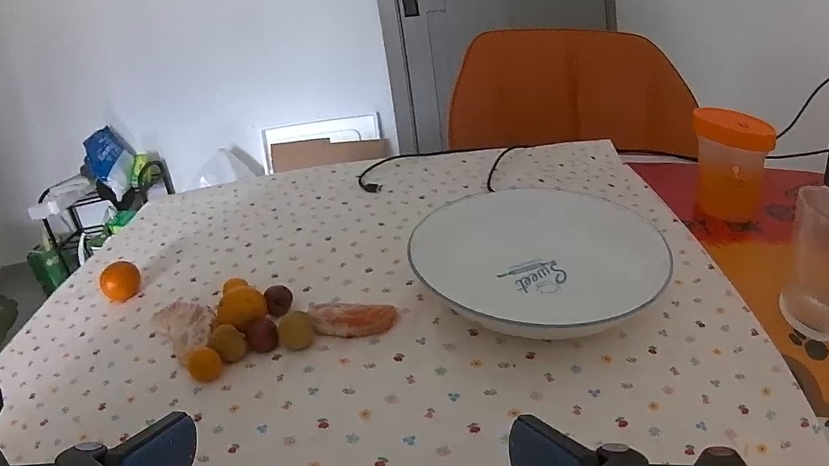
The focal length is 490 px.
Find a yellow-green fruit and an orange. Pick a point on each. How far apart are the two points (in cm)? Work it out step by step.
Yellow-green fruit: pixel (228, 341), depth ≈ 34.9 cm
Orange: pixel (119, 282), depth ≈ 44.9 cm
Offset across the image ≈ 14.9 cm
Depth offset = 44.9 - 34.9 = 10.0 cm
Straight-line distance = √(offset across the image² + depth offset²) = √(14.9² + 10.0²) = 17.9 cm
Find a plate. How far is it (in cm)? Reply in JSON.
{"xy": [538, 264], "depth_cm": 38.7}
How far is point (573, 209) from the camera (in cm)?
40.7
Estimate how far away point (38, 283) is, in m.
2.214
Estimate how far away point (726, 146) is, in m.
0.368
